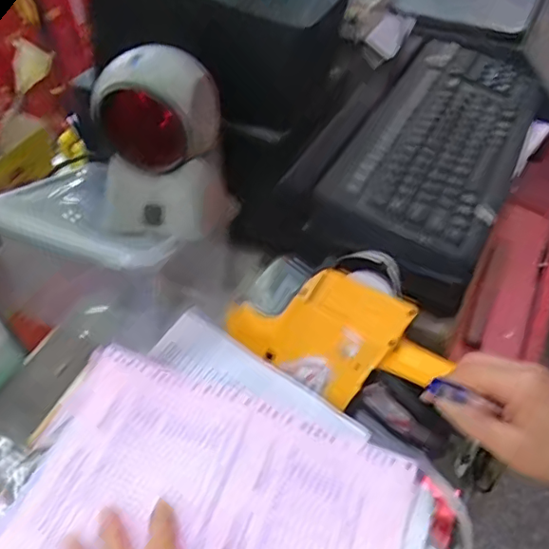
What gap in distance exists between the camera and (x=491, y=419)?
0.372 m

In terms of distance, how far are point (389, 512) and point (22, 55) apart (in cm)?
49.7

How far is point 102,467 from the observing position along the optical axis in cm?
42.5

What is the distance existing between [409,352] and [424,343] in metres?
0.037

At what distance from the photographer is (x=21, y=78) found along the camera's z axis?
501 millimetres

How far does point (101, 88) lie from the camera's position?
41.3 cm

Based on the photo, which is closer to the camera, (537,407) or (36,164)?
(537,407)

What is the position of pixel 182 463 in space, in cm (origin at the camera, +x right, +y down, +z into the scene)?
(-7.2, 14.9, 42.5)

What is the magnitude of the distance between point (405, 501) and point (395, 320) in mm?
152

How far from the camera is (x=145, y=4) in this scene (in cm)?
45.7

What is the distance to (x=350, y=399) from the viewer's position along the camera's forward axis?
50.9 cm

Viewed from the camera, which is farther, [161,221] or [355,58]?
[355,58]

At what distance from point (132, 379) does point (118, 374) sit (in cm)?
1.4

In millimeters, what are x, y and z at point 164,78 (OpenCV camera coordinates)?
(-78, -140, 387)

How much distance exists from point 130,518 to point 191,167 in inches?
10.62

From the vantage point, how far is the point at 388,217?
19.29 inches

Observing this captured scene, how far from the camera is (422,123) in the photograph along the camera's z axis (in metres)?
0.584

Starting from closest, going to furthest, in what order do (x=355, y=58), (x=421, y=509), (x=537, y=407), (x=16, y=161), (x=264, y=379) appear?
(x=537, y=407) → (x=421, y=509) → (x=264, y=379) → (x=16, y=161) → (x=355, y=58)

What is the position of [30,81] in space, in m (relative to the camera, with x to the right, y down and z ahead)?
(-0.226, -0.179, 0.503)

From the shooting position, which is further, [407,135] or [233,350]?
[407,135]

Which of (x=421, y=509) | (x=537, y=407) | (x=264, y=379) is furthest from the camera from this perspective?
(x=264, y=379)

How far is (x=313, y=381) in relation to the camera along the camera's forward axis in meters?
0.515

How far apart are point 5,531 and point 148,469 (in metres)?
0.104
